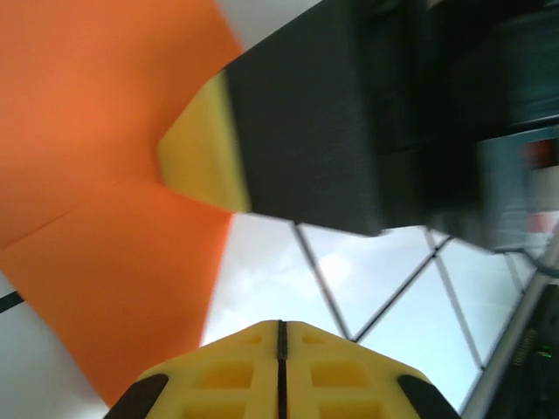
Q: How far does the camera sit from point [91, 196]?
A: 4.7 inches
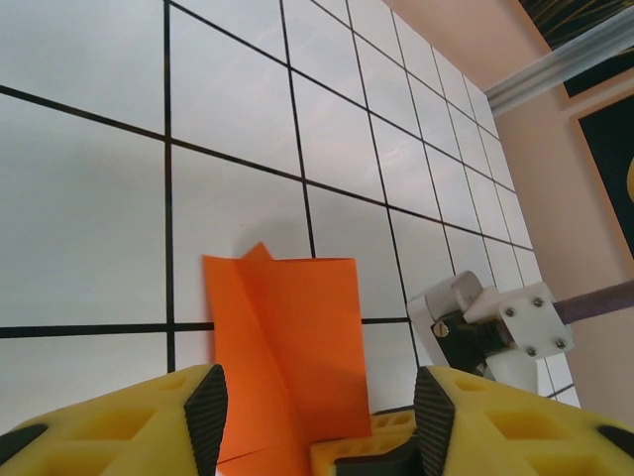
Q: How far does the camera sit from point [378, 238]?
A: 12.7 inches
